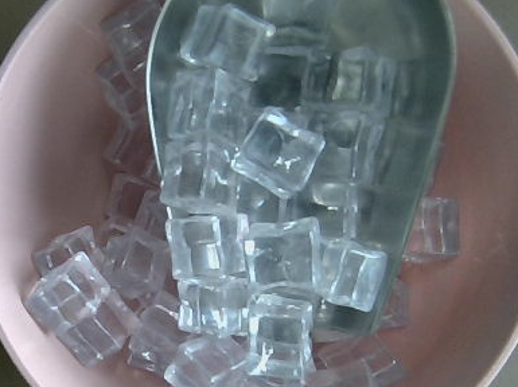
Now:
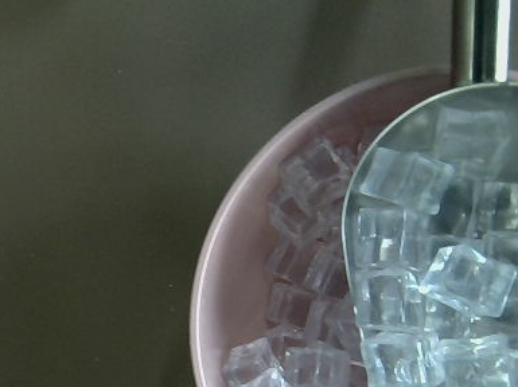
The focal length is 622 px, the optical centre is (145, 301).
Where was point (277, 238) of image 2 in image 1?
[115, 121]
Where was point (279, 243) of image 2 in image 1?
[116, 127]
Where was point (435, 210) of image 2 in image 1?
[253, 76]
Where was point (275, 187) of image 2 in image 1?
[104, 58]
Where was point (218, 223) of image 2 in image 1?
[5, 68]
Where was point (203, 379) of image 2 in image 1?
out of view
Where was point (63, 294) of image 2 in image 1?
out of view
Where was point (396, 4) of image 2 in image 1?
out of view
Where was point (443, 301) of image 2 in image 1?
[256, 180]
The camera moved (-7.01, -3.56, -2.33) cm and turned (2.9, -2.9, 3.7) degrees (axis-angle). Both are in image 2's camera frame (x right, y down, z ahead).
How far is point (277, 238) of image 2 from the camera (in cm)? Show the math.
Same point in image 1: (115, 121)
Lens distortion: small
With the camera's turn undone = (115, 121) rotated by (-2.9, 2.9, -3.7) degrees = (136, 156)
Shift in x = 136 - 277 = -141 px
Pixels from centre = 136 - 145 = -9 px
Depth = (focal length · move right - pixels from centre · move ahead) / shift = (622 · (-7.01) - (-9) · (-2.33)) / (-141) = (-4360.22 - 20.97) / (-141) = -4381.19 / (-141) = 31.1 cm
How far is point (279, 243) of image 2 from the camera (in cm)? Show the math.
Same point in image 1: (116, 127)
Lens distortion: small
With the camera's turn undone = (116, 127) rotated by (-2.9, 2.9, -3.7) degrees = (138, 162)
Shift in x = 138 - 279 = -141 px
Pixels from centre = 138 - 145 = -7 px
Depth = (focal length · move right - pixels from centre · move ahead) / shift = (622 · (-7.01) - (-7) · (-2.33)) / (-141) = (-4360.22 - 16.31) / (-141) = -4376.53 / (-141) = 31.0 cm
